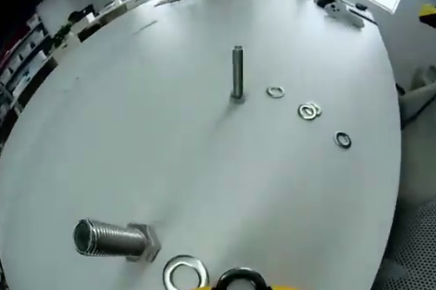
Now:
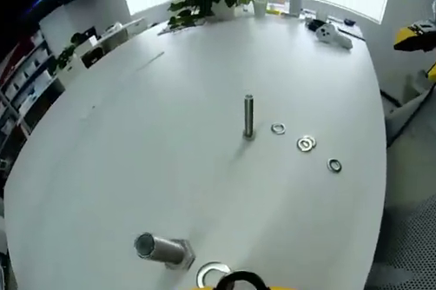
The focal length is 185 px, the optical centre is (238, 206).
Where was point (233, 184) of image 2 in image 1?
[212, 155]
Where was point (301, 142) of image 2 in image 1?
[303, 109]
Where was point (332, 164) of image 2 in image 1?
[339, 138]
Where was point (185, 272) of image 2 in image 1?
[148, 266]
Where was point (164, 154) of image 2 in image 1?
[137, 121]
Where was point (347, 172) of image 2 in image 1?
[358, 148]
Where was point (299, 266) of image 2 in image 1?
[292, 266]
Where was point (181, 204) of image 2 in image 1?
[148, 180]
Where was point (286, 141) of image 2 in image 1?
[284, 105]
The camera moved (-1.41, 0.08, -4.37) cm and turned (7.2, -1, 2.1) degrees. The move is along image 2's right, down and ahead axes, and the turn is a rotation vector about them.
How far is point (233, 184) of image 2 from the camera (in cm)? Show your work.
Match in image 1: (212, 155)
Lens distortion: small
With the camera's turn undone = (212, 155) rotated by (-7.2, 1, -2.1) degrees = (215, 180)
Parallax in x = 215 - 233 = -18 px
Pixels from centre = 215 - 238 = -23 px
Depth = (focal length × move right - pixels from centre × move ahead) / parallax = (185 × (-1.41) - (-23) × (-4.37)) / (-18) = (-260.85 - 100.51) / (-18) = -361.36 / (-18) = 20.1 cm
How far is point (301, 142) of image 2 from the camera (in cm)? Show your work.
Match in image 1: (303, 109)
Lens distortion: too large to triangulate
Estimated depth ≈ 21.3 cm
